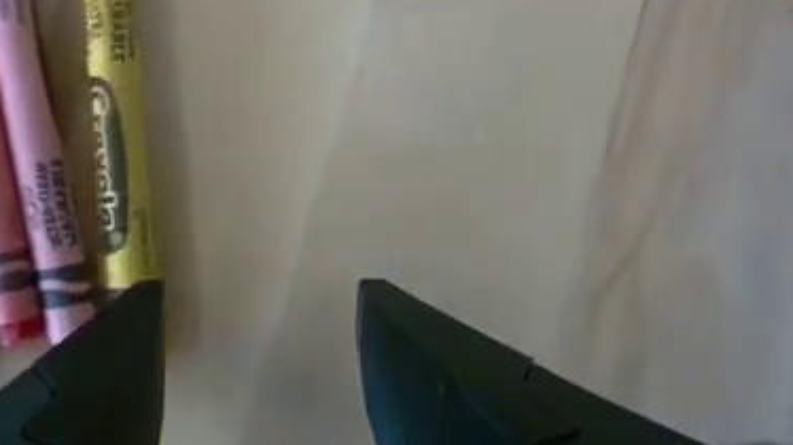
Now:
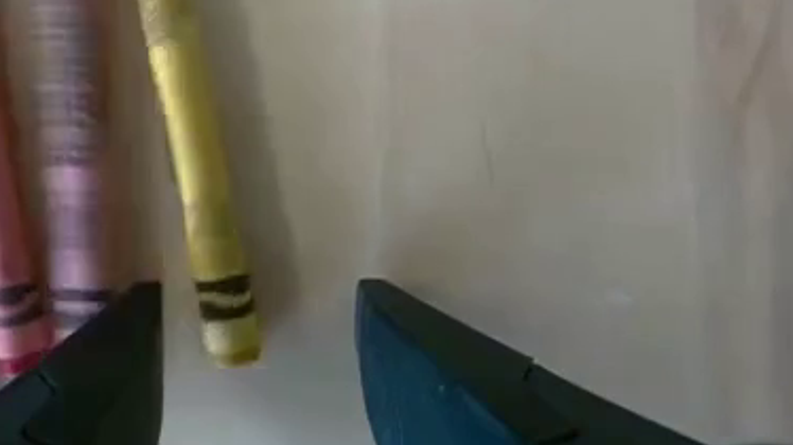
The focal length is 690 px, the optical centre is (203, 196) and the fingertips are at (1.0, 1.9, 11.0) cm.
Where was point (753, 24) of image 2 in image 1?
[629, 223]
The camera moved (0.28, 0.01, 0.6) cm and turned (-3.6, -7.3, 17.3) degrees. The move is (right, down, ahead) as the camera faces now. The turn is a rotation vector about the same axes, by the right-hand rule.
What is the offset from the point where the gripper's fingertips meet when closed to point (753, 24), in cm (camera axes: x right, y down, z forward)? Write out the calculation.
Match in image 1: (629, 223)
Lens distortion: small, but the point shifts too little to triangulate reliably
Depth ≈ 10.0 cm
Right of the camera = (x − centre x) × depth ÷ focal length = (753 − 203) × 10.0 ÷ 690 = 8.0 cm
Down from the camera = (y − centre y) × depth ÷ focal length = (24 − 196) × 10.0 ÷ 690 = -2.5 cm
Offset = (right, down, depth) − fingertips = (8.0, -2.5, 10.0) − (1.0, 1.9, 11.0) = (7.0, -4.4, -1.0) cm
Between the fingers? no
